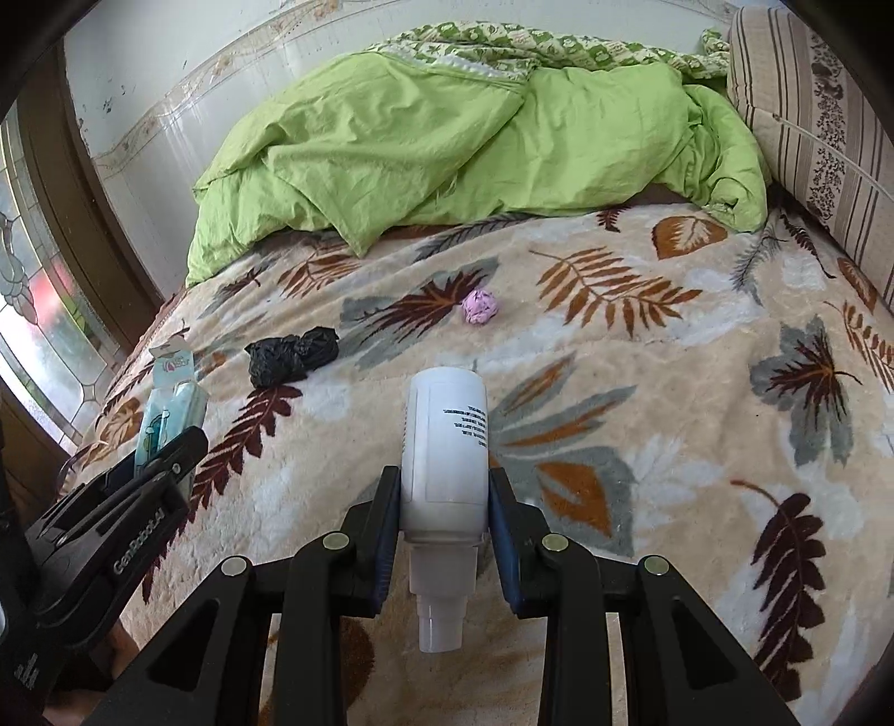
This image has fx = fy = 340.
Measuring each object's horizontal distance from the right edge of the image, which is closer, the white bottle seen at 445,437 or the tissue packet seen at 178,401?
the white bottle
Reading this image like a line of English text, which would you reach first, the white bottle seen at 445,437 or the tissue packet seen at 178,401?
the tissue packet
